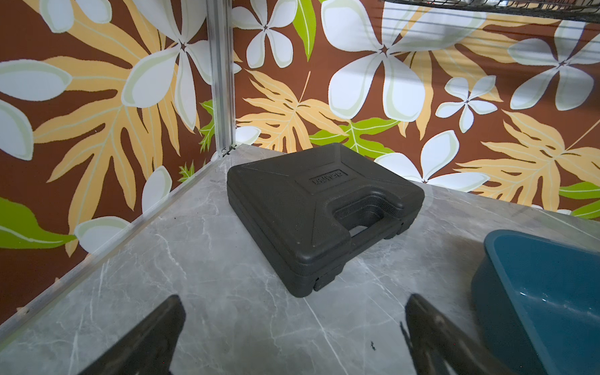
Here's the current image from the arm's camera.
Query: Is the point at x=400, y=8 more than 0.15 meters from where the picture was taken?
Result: Yes
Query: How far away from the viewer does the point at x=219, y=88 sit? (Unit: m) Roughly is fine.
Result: The depth is 0.49 meters.
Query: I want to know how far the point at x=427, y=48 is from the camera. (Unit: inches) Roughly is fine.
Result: Estimated at 16 inches.
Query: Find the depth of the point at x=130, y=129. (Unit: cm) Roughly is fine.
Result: About 31 centimeters from the camera.
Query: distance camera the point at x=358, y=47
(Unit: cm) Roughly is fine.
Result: It's roughly 42 centimeters from the lens.
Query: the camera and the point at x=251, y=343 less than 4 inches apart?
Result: No
